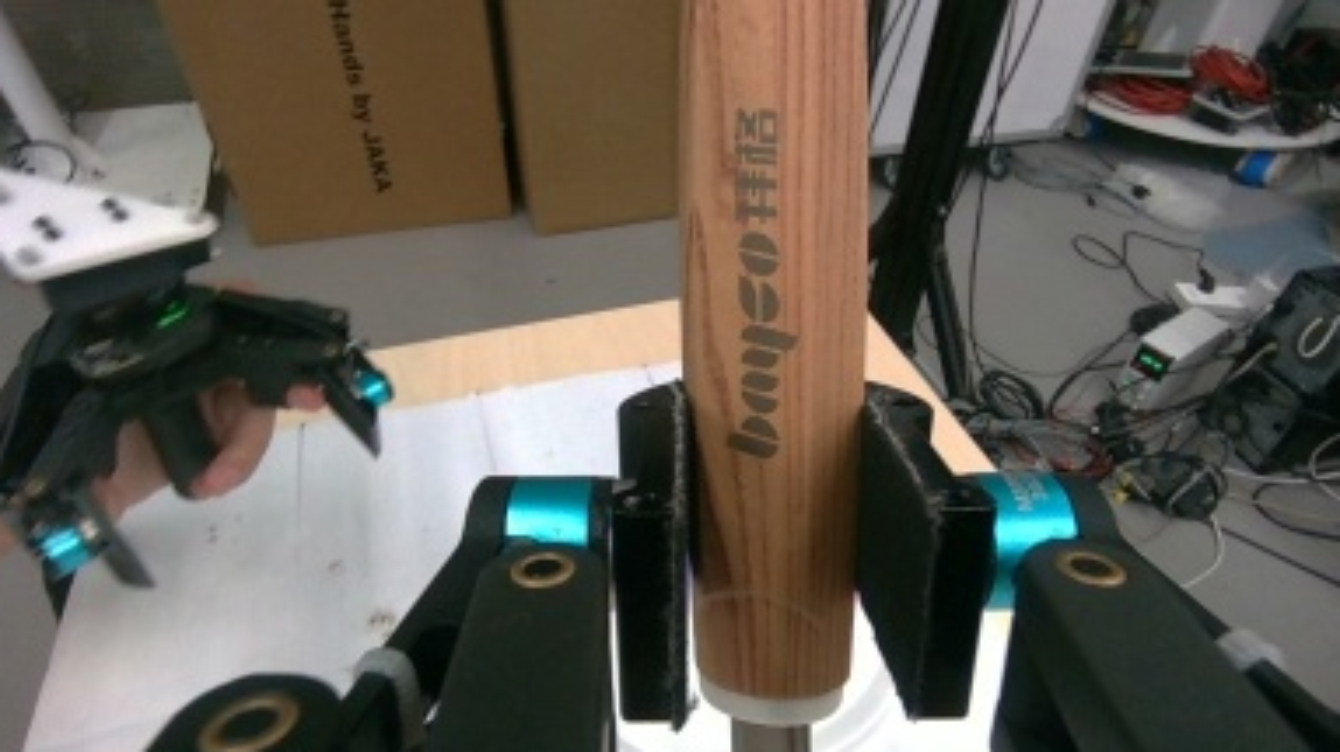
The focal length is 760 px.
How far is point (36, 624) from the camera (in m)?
1.128
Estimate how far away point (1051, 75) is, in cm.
210.2
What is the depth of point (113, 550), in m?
0.259
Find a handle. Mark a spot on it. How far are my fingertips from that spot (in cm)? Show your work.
Where the fingertips would meet: pixel (748, 463), depth ≈ 11.2 cm
Handle: pixel (771, 334), depth ≈ 9.0 cm
Ahead = object depth - fingertip depth = 9.0 - 11.2 = -2.2 cm
Right of the fingertips ≈ 0.1 cm
Down from the fingertips ≈ -1.7 cm
Distance = sqrt(ahead^2 + right^2 + down^2) = sqrt((-2.2)^2 + 0.1^2 + (-1.7)^2) = 2.8 cm
